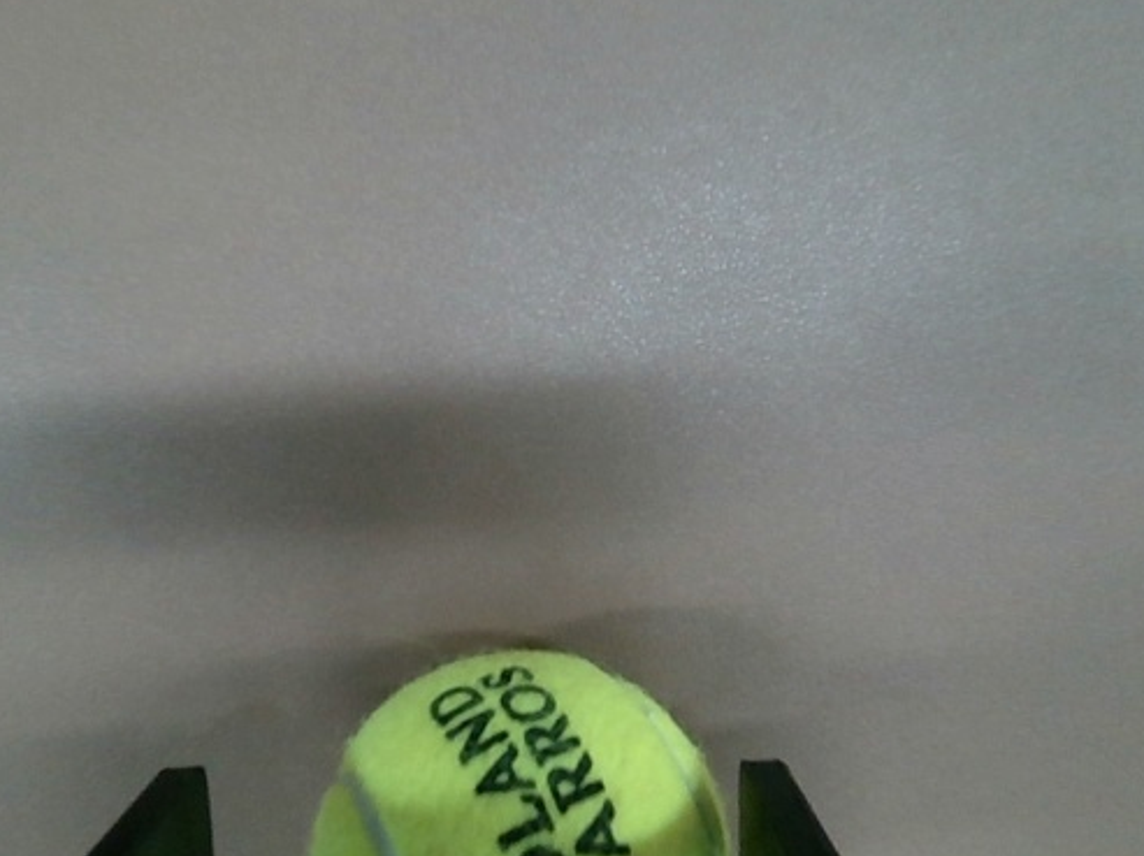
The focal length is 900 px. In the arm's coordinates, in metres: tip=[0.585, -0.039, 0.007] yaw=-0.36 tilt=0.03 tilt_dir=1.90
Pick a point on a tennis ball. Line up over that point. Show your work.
Tennis ball: at (523, 831)
Where the gripper would land: (474, 780)
Error right in the image: about 0.011 m
Error up in the image: about 0.011 m (measured in the arm's xy plane; from this camera angle, the point appears below the landing spot)
Image right, in the arm's axes = (cos(yaw), sin(yaw)) = (cos(-0.36), sin(-0.36)) = (0.936, -0.352)
Image up, in the arm's axes = (-sin(yaw), cos(yaw)) = (0.352, 0.936)
Move = error right * image right + error up * image up = 0.011 * (0.936, -0.352) + 0.011 * (0.352, 0.936) = (0.014, 0.006) m
Target = tip + move = (0.585, -0.039) + (0.014, 0.006) = (0.599, -0.033) m
Distance to move = sqrt(0.014^2 + 0.006^2) = 0.015 m
Lined up to begin with (within 0.02 m)? 0.015 < 0.02, so yes
